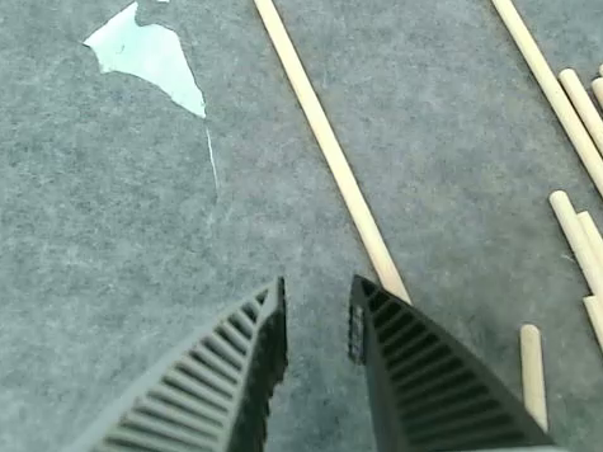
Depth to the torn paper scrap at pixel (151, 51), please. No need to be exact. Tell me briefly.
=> Somewhere near 190 millimeters.
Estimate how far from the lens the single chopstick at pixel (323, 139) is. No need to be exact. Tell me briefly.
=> That's 184 millimeters.
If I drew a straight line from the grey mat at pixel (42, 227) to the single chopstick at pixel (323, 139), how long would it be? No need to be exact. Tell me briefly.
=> Approximately 87 millimeters.
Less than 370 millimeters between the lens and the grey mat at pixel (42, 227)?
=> Yes
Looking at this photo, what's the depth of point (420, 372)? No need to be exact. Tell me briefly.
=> 102 millimeters from the camera.
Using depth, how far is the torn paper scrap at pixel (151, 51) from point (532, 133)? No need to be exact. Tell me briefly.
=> My estimate is 132 millimeters.
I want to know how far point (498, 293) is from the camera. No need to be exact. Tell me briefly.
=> 176 millimeters or so.
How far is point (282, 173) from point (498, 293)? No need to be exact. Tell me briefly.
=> About 77 millimeters apart.
